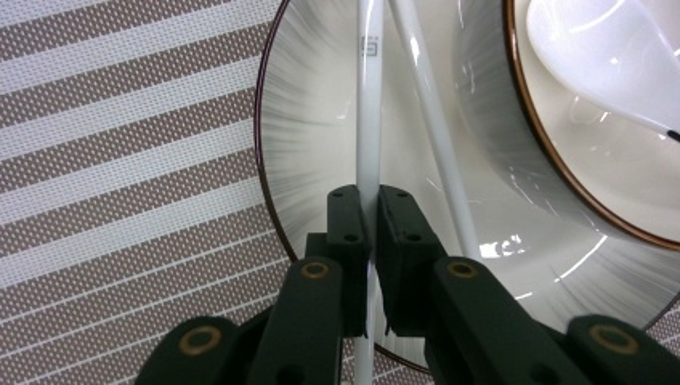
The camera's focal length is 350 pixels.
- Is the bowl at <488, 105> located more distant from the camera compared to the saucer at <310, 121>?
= No
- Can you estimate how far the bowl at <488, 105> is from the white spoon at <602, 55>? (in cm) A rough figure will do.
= 7
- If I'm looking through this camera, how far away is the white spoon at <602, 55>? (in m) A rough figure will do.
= 0.12
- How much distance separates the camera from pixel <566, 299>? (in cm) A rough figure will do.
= 14
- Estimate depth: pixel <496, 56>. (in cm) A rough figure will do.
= 8
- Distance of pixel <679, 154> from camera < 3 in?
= No
